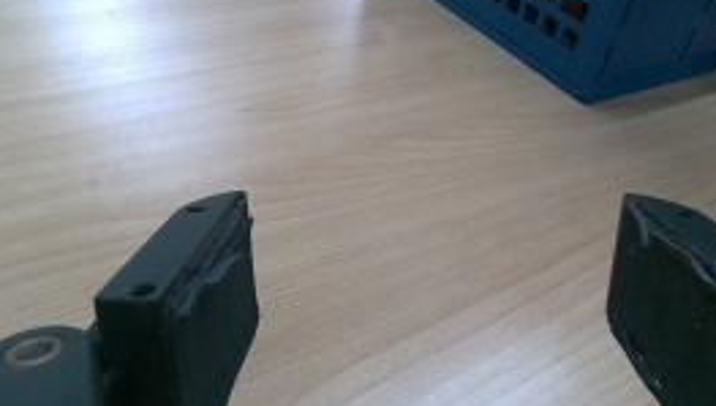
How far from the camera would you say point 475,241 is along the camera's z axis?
0.259 metres

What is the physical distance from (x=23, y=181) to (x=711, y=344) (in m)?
0.266

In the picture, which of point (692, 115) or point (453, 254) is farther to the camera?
point (692, 115)

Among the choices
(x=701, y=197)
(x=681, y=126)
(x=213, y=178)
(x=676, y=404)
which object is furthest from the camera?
(x=681, y=126)

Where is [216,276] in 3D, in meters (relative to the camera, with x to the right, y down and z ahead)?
(-0.020, 0.010, 0.084)

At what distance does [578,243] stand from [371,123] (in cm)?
12.5

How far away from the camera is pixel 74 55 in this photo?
0.339 metres

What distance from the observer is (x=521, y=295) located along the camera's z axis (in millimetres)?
237

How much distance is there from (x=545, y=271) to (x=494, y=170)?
0.070m

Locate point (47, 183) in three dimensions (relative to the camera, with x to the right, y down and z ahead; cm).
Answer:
(-13.1, -0.8, 26.0)

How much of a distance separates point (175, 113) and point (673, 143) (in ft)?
0.920

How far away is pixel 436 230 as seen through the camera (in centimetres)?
26.2

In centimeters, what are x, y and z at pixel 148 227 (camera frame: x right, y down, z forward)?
(-8.5, 1.0, 24.6)

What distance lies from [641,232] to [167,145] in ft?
0.788

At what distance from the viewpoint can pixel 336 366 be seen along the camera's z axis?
0.204 metres

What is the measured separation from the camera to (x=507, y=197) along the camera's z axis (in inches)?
11.20

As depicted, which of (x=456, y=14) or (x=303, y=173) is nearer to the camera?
(x=303, y=173)

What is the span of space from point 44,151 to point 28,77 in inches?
2.60

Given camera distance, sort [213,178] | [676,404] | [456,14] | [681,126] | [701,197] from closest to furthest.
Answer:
1. [676,404]
2. [213,178]
3. [701,197]
4. [681,126]
5. [456,14]

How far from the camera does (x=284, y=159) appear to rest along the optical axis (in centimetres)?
28.9

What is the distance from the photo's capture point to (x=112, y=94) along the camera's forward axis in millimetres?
316

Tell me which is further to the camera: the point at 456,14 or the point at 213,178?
the point at 456,14

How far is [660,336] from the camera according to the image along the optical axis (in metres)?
0.087
